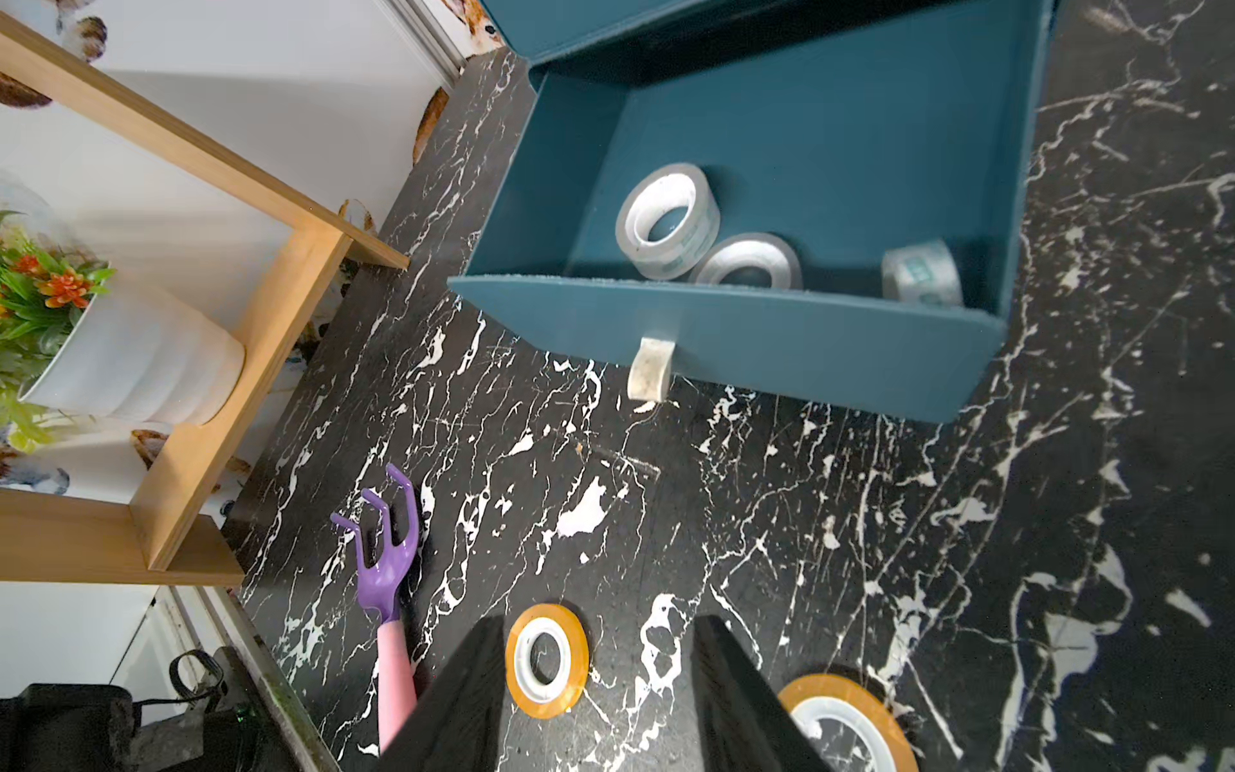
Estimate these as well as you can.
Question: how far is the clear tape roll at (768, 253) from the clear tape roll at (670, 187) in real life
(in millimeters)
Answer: 58

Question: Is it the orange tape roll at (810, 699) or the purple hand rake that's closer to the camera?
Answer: orange tape roll

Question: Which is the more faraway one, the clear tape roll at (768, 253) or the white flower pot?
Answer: white flower pot

